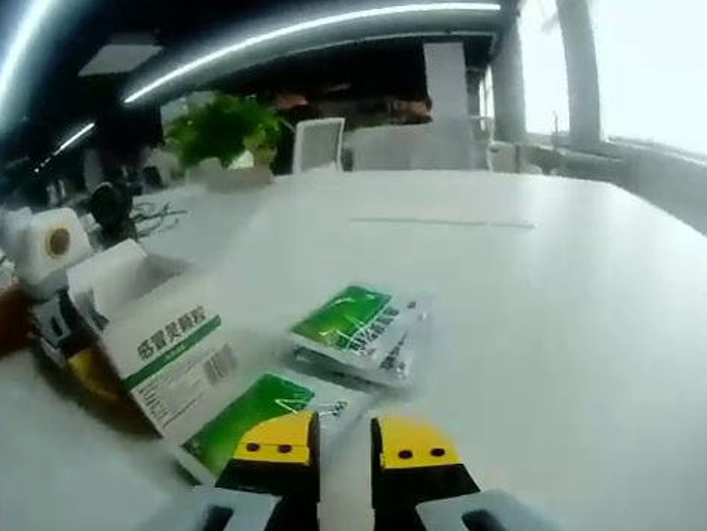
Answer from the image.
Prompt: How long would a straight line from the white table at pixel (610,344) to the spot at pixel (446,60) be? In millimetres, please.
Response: Around 5024 mm.

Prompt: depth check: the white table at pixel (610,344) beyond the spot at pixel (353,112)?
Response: No.

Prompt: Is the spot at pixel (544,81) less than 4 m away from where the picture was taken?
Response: Yes.

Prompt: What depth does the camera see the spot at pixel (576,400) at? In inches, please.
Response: Around 5.4 in.

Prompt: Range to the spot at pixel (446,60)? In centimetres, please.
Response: Around 389.8 cm.

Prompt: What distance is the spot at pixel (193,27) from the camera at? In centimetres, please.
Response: Around 247.9 cm.

